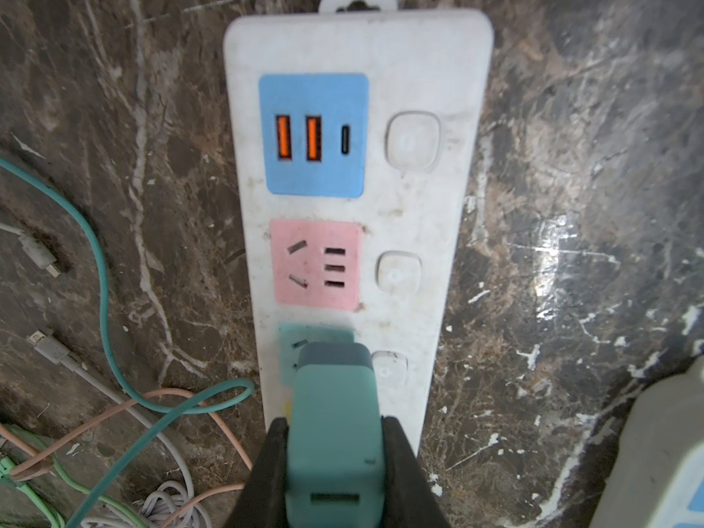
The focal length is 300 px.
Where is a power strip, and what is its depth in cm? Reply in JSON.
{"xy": [356, 90], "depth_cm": 8.9}
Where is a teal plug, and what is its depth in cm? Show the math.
Location: (335, 451)
Opposite edges: (288, 435), (382, 438)
Size in the image = √((382 - 288)² + (438 - 435)²) = 94 px
Actual size ≈ 2.4 cm
Distance from the camera = focal length · actual size / size in the image = 300 · 2.4 / 94 = 7.7 cm
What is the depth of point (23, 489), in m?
0.286
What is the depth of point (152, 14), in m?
0.116
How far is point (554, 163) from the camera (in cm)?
11.3
